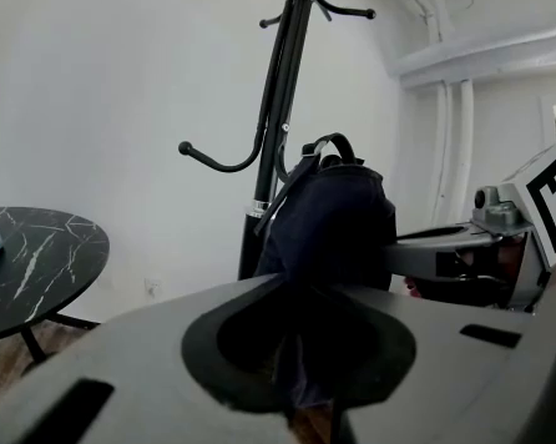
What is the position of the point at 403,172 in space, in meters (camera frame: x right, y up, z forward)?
(1.062, 0.381, 1.359)

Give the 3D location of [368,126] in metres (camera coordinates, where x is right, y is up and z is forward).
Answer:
(0.622, 0.636, 1.087)

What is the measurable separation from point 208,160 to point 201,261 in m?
0.778

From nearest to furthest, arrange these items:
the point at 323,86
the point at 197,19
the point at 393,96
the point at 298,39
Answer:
the point at 298,39, the point at 197,19, the point at 323,86, the point at 393,96

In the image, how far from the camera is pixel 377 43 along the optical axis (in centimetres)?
90.7

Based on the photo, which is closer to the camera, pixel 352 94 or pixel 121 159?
pixel 121 159

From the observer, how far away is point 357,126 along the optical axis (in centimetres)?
105.0

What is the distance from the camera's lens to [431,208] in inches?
44.41

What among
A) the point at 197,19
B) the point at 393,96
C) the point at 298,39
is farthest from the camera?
the point at 393,96

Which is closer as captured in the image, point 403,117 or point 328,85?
point 328,85

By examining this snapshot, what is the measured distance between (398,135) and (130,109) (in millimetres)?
1746

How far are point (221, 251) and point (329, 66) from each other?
1.221 m

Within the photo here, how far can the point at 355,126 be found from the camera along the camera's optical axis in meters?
1.046

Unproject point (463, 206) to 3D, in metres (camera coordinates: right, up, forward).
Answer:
(1.244, 0.041, 0.949)

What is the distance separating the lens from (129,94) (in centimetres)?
56.4

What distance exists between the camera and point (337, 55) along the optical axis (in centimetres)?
84.4

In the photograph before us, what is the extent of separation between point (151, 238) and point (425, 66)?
2.041 meters

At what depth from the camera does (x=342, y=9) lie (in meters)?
0.188

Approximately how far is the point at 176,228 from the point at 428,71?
6.549 ft

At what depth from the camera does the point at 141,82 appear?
0.568 meters

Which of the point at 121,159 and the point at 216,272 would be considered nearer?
the point at 121,159

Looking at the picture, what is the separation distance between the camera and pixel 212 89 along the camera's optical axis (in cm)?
68.9

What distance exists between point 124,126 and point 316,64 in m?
1.037
